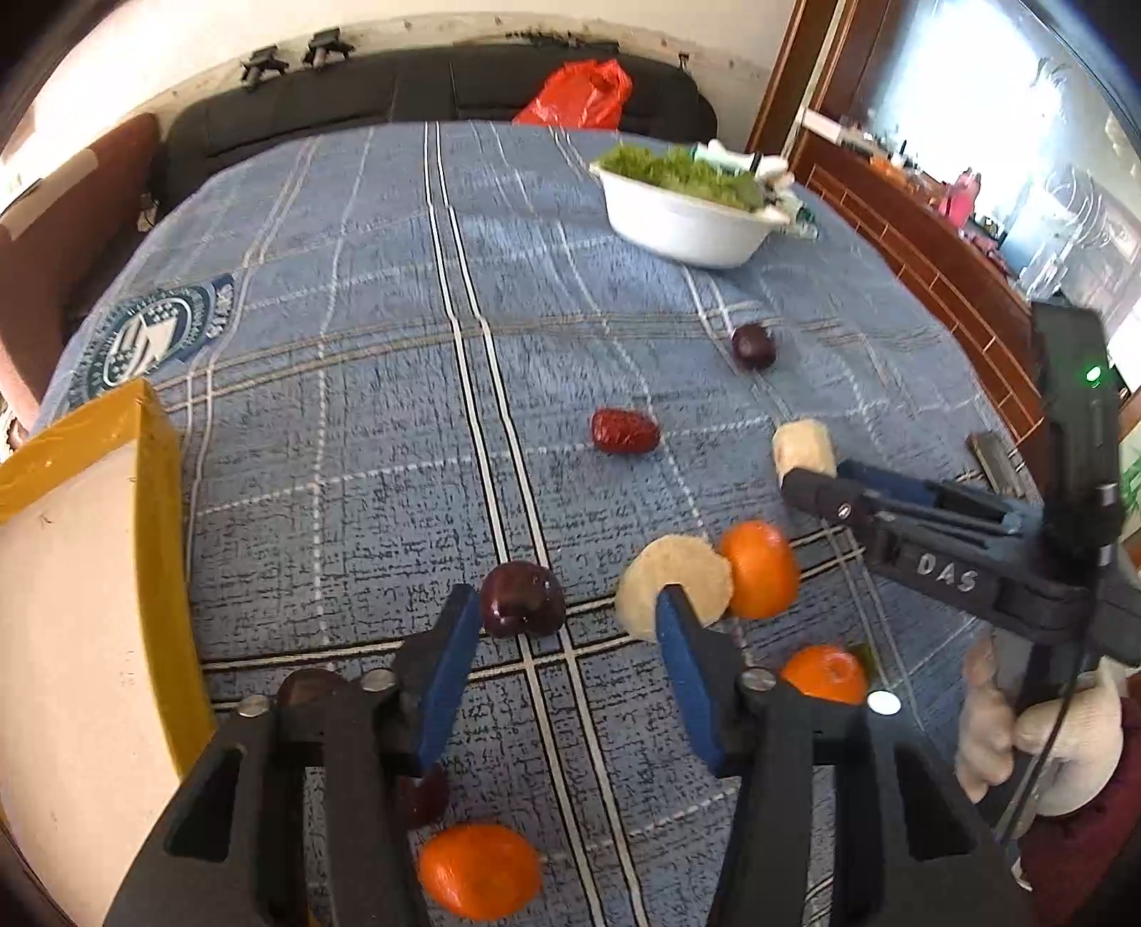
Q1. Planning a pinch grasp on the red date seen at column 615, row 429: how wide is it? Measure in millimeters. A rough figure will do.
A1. ~19 mm.

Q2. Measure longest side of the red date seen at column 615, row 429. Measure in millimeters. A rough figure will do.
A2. ~30 mm.

